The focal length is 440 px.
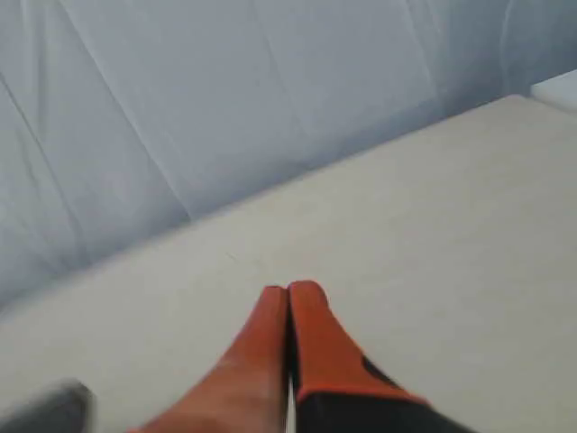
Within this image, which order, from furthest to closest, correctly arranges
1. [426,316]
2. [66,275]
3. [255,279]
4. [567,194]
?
[66,275]
[255,279]
[567,194]
[426,316]

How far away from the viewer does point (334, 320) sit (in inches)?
3.78

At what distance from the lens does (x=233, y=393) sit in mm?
70

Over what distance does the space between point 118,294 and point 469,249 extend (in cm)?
44.1

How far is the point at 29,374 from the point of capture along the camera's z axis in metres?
0.519

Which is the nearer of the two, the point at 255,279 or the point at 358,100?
the point at 255,279

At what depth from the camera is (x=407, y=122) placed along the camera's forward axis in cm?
72.4

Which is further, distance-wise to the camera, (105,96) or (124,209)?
(124,209)

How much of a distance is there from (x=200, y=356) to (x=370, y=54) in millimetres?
486

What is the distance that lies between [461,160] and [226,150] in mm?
349

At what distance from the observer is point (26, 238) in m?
0.735

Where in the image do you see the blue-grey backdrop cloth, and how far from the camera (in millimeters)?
(225, 90), 668 millimeters

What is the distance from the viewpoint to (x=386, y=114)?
71.4 cm

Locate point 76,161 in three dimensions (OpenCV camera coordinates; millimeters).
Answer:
(-325, -56, 689)

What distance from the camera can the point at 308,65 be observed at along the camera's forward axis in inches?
26.22

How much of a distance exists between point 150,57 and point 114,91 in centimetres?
7.4

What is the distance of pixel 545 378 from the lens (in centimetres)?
29.0

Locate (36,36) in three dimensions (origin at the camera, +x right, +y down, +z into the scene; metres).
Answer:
(-0.342, -0.218, 0.610)
